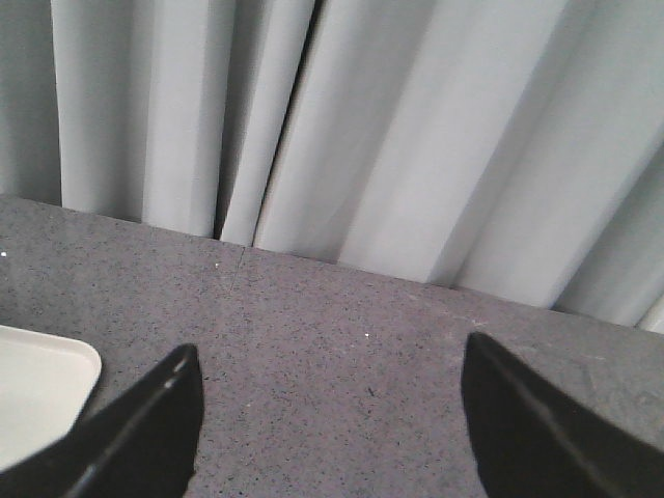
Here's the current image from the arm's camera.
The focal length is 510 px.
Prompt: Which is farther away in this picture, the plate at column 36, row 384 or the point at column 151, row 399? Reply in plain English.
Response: From the camera's viewpoint, the farther of the plate at column 36, row 384 and the point at column 151, row 399 is the plate at column 36, row 384.

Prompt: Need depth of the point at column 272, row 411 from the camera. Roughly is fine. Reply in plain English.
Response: The point at column 272, row 411 appears at a camera distance of 19 inches.

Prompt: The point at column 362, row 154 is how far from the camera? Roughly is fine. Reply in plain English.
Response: In camera coordinates, the point at column 362, row 154 has a depth of 24 inches.

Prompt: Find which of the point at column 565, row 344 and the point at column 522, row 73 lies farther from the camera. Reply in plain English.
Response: As for the point at column 565, row 344 and the point at column 522, row 73, the farther away is the point at column 565, row 344.

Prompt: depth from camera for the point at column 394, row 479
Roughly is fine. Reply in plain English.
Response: The camera is separated from the point at column 394, row 479 by 18 inches.

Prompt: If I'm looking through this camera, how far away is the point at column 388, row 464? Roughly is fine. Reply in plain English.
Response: From the viewpoint of this photo, the point at column 388, row 464 is 18 inches away.

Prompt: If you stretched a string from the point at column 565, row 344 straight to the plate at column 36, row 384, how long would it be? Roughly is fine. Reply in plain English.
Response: As the crow flies, the point at column 565, row 344 to the plate at column 36, row 384 is 23 inches.

